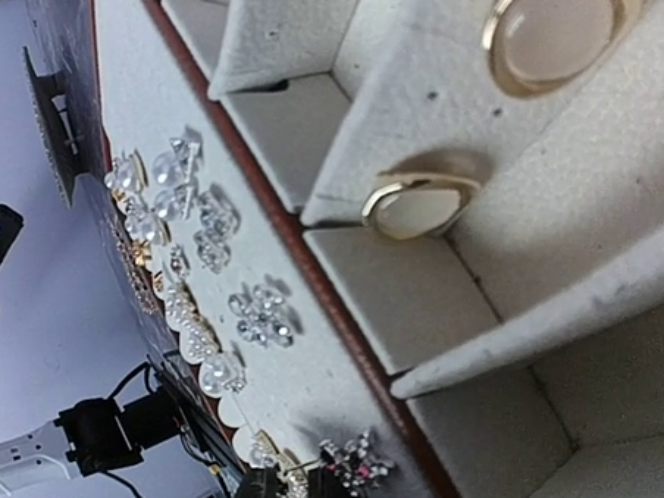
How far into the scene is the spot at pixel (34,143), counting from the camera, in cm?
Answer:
72.7 centimeters.
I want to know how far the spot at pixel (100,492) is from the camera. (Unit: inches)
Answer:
28.0 inches.
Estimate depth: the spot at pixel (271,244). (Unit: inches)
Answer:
2.9 inches.
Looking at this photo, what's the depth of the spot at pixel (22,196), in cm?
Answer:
71.3 centimeters.
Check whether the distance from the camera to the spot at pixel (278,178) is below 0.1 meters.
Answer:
Yes.
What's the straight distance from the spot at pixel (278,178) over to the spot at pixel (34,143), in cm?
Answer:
83.7 centimeters.
